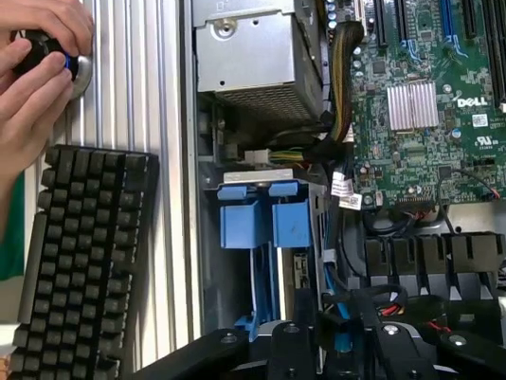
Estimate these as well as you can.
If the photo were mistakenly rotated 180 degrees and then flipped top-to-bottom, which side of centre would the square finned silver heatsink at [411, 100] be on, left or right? left
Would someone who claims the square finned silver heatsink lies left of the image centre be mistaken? yes
